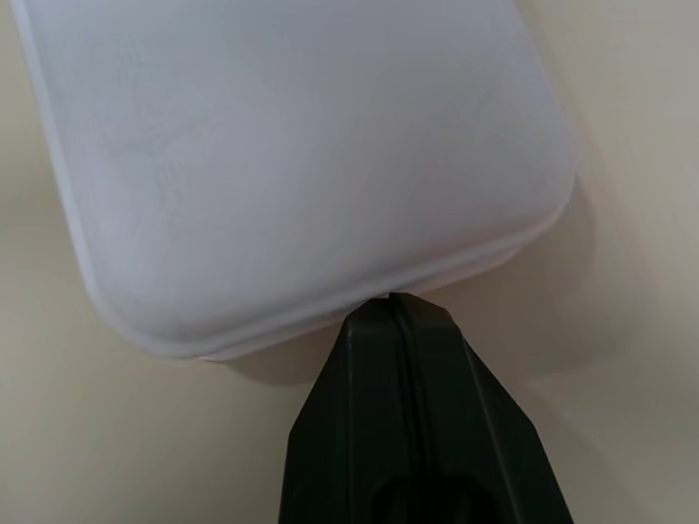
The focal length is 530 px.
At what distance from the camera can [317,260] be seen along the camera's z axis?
7.8cm

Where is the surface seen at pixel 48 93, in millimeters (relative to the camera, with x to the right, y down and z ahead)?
(-50, -28, 87)

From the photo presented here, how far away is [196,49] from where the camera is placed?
8.7 cm

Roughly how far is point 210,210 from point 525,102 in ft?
0.179

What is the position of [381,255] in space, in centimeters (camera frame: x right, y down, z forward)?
(0.5, -0.1, 7.9)

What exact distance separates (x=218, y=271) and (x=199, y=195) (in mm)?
12

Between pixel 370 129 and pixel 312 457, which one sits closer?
pixel 312 457

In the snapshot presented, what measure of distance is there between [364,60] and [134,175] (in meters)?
0.042

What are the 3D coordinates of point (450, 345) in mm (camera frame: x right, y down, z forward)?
(13, 11, 70)

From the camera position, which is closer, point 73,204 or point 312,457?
point 312,457

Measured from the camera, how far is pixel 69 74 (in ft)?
0.285

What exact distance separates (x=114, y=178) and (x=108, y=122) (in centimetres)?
1.0

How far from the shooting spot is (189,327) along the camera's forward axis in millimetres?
77

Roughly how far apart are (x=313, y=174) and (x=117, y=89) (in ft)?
0.118

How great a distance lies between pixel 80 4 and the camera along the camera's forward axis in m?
0.090

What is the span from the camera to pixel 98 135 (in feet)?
0.274

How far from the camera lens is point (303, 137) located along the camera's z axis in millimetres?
83

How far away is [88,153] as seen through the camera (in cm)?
8.3

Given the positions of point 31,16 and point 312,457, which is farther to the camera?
point 31,16

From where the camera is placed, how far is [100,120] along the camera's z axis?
0.276ft

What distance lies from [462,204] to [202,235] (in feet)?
0.132
